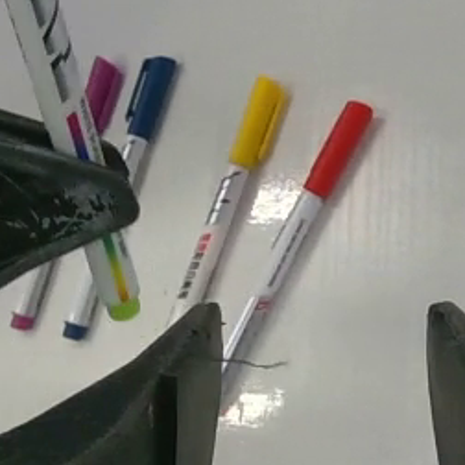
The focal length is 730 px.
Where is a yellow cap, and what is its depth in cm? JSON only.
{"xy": [257, 130], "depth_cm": 31.4}
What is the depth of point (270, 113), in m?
0.316
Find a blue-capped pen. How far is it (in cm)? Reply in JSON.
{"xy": [155, 76], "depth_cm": 34.6}
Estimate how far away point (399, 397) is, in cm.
26.8
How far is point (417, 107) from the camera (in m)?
0.292
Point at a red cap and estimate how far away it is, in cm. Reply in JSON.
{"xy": [357, 117], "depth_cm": 29.3}
